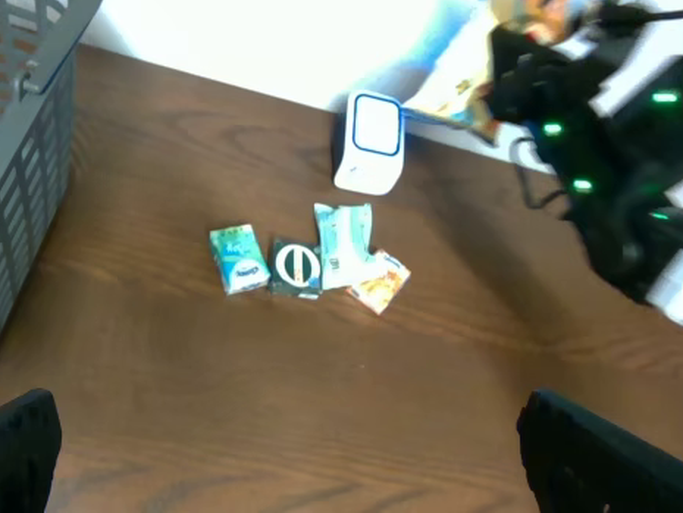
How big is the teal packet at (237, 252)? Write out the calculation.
Real span ~ 7.6 cm
Edges: (229, 228), (249, 288)
Span in the image = sqrt((249 - 229)**2 + (288 - 228)**2) = 63 px
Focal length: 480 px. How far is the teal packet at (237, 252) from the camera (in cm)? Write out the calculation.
Distance = focal length * real span / span in the image = 480 * 7.6 / 63 = 57.9 cm
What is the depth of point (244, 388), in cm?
51.3
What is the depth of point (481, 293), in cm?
67.3
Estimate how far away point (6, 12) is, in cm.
41.6
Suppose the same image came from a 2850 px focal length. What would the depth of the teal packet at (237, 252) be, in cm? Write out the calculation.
Distance = focal length * real span / span in the image = 2850 * 7.6 / 63 = 343.8 cm
